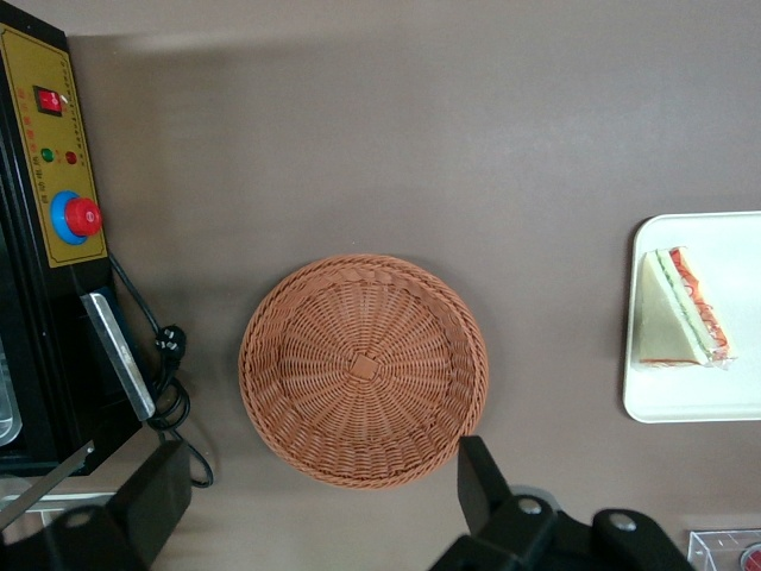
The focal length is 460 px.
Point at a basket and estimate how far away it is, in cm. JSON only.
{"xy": [364, 369], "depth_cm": 58.2}
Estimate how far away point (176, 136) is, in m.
0.543
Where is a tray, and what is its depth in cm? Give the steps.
Pixel: (692, 399)
Endpoints: (692, 213), (692, 421)
Span in the image = 421 − 213 = 208 px
Physical span ≈ 26.7 cm
Distance = focal length × physical span ÷ span in the image = 460 × 26.7 ÷ 208 = 59.0 cm
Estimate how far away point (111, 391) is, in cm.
54.6
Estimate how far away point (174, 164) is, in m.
0.549
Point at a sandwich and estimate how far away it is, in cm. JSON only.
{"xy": [678, 312], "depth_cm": 50.4}
